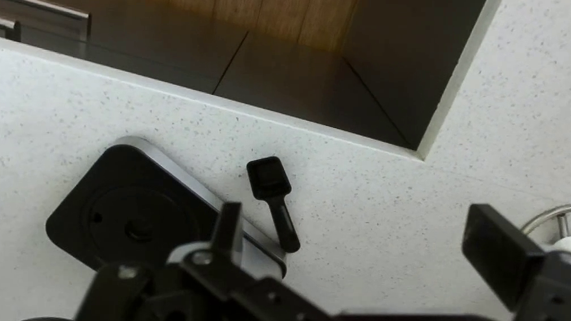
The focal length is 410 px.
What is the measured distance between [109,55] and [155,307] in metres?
0.570

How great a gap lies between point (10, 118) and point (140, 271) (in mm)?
459

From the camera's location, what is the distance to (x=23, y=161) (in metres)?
0.489

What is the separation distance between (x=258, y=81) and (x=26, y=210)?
1.285 ft

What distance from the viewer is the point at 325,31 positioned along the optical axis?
1.315 m

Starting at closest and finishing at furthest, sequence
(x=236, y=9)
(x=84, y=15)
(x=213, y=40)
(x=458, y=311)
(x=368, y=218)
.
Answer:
(x=368, y=218) → (x=458, y=311) → (x=84, y=15) → (x=213, y=40) → (x=236, y=9)

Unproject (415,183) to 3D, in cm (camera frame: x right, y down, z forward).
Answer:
(15.7, 2.8, 50.3)

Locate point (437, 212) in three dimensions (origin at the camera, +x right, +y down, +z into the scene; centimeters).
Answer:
(19.0, 6.5, 52.0)

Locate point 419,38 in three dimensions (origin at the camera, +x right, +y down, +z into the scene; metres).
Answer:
(0.209, -0.191, 0.663)

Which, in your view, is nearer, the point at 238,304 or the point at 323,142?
the point at 238,304

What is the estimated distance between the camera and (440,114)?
483 mm

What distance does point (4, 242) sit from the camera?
0.538m

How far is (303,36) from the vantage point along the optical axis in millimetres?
1319

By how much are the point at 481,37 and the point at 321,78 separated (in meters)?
0.453

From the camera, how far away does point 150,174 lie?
456 mm

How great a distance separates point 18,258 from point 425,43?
65.4 centimetres

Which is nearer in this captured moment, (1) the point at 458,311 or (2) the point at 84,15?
(1) the point at 458,311

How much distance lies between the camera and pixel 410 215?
1.711 feet

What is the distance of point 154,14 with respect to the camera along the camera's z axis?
3.414 feet

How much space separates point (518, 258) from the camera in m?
0.128

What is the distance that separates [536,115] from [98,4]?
0.917 metres

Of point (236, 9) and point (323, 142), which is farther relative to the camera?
point (236, 9)

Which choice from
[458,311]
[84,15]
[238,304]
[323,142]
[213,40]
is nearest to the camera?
[238,304]
